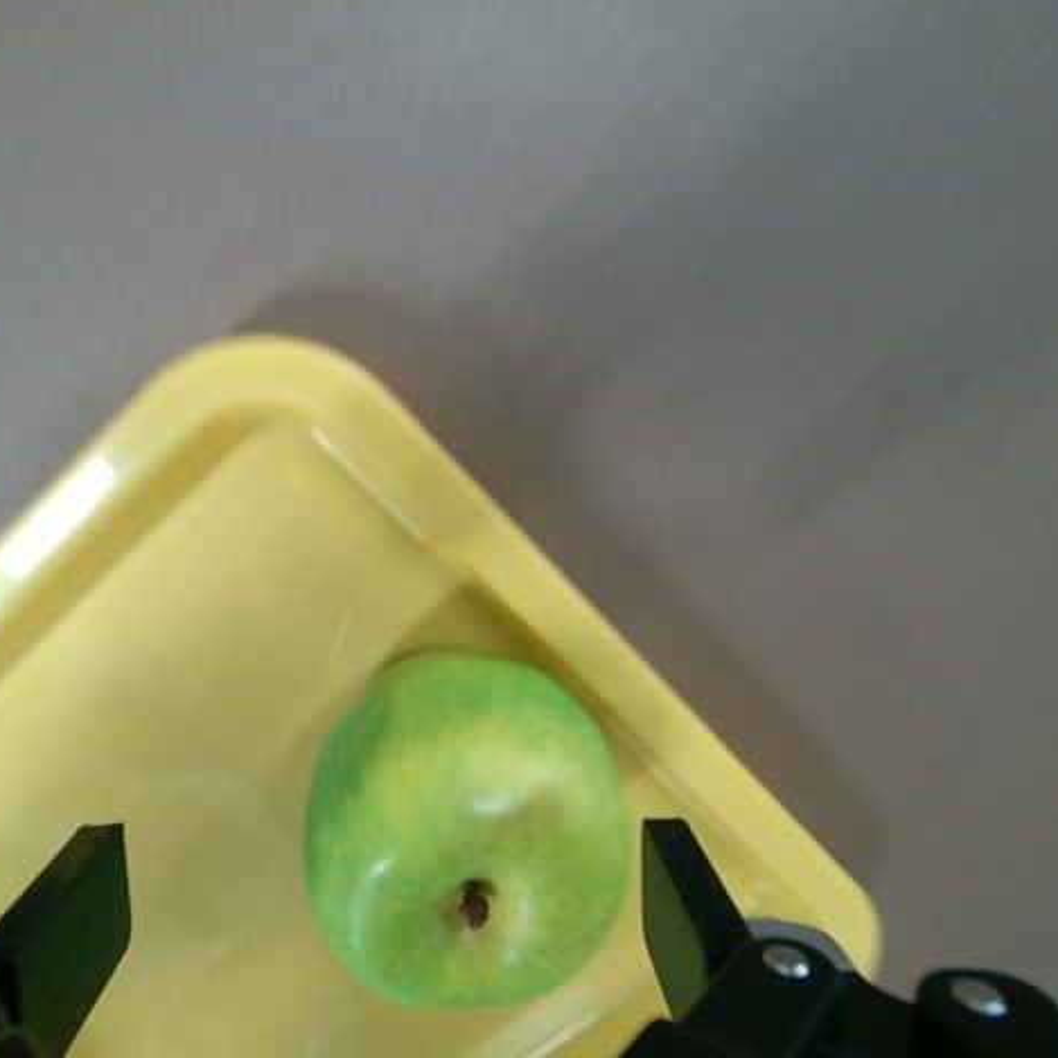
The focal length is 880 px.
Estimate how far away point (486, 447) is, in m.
0.229
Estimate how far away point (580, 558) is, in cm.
24.0
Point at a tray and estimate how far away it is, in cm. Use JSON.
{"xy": [168, 653], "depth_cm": 23.7}
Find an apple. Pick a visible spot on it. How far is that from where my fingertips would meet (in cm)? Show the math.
Where the fingertips would meet: at (385, 838), depth: about 16.4 cm
Apple: at (470, 858), depth: about 17.3 cm
Ahead = object depth - fingertip depth = 17.3 - 16.4 = 0.9 cm
Right of the fingertips: about 1.6 cm
Down from the fingertips: about 0.8 cm
Straight-line distance = sqrt(ahead^2 + right^2 + down^2) = sqrt(0.9^2 + 1.6^2 + 0.8^2) = 2.0 cm
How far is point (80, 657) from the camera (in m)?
0.237
